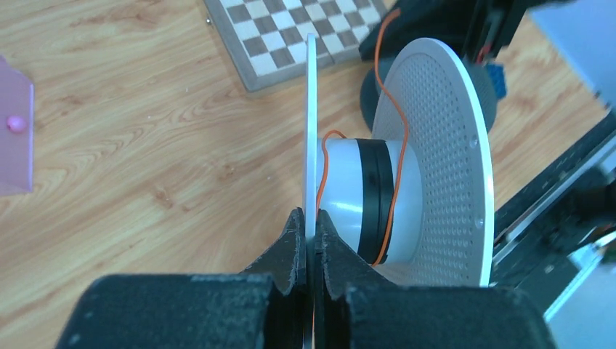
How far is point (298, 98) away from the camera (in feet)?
1.588

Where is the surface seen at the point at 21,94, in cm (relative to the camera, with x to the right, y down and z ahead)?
(-36.0, -10.2, 38.2)

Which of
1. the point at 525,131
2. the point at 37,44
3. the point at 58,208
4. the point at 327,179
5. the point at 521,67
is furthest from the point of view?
the point at 521,67

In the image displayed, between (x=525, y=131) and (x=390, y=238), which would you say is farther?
(x=525, y=131)

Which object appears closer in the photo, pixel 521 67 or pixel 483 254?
pixel 483 254

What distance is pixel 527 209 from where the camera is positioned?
0.526 metres

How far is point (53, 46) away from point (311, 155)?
0.508 metres

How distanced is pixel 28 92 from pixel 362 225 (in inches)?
18.66

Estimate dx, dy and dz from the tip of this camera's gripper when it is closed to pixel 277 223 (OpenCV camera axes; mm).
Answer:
(-47, 45, 277)

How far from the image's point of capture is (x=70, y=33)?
437mm

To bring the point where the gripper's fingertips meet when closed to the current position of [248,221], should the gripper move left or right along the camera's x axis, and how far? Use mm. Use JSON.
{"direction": "left", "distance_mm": 86}

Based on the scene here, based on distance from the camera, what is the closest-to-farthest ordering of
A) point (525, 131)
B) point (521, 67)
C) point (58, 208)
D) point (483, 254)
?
point (483, 254) → point (58, 208) → point (525, 131) → point (521, 67)

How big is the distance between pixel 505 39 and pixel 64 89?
0.508 m

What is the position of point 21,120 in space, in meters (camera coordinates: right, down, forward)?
(-0.337, -0.066, 0.358)

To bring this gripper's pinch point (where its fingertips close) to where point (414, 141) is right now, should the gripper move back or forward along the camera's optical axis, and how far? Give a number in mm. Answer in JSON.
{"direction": "forward", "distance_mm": 22}

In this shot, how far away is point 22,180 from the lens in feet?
1.191

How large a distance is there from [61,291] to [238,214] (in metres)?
0.215

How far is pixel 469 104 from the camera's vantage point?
12.1 centimetres

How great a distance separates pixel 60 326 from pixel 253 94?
36.4 centimetres

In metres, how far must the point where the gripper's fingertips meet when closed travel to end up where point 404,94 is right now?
0.092

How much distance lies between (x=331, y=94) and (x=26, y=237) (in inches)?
17.20

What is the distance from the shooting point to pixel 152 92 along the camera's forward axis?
0.439m

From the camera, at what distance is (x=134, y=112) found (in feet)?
1.399

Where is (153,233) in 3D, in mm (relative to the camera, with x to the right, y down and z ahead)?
(-200, 70, 391)

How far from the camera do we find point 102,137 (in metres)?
0.409

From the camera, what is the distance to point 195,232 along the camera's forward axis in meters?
0.402

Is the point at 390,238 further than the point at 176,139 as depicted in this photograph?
No
